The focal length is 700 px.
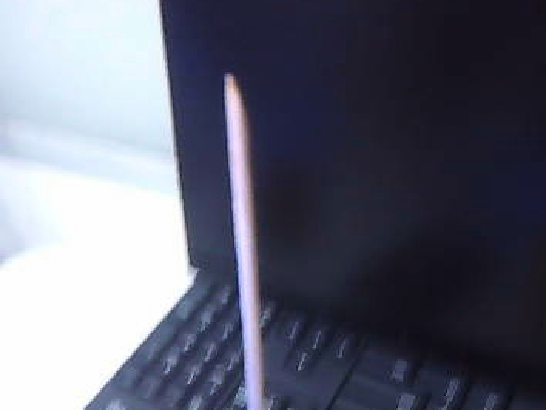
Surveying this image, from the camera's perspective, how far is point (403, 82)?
0.34 meters

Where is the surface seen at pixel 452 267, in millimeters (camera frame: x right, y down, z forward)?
(97, 33, 370)

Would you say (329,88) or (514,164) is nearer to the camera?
(514,164)

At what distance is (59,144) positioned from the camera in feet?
2.17

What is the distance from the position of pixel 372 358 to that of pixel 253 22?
0.714ft

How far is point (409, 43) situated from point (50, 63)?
15.59 inches

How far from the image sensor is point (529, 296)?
349mm

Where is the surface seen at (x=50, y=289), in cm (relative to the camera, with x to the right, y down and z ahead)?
(-19.2, 7.3, 62.3)

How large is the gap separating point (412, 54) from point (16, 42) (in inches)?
16.78

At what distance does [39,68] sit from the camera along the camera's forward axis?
639mm

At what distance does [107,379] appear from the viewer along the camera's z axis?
51.5cm

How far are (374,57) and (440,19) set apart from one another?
4.0cm

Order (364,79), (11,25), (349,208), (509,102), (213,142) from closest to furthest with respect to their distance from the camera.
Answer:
(509,102) → (364,79) → (349,208) → (213,142) → (11,25)

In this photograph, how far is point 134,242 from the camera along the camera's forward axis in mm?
658

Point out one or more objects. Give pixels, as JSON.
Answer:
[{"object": "stick", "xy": [246, 310]}]

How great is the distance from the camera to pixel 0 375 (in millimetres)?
524

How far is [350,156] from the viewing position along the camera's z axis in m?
0.38

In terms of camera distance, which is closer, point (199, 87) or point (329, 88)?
point (329, 88)
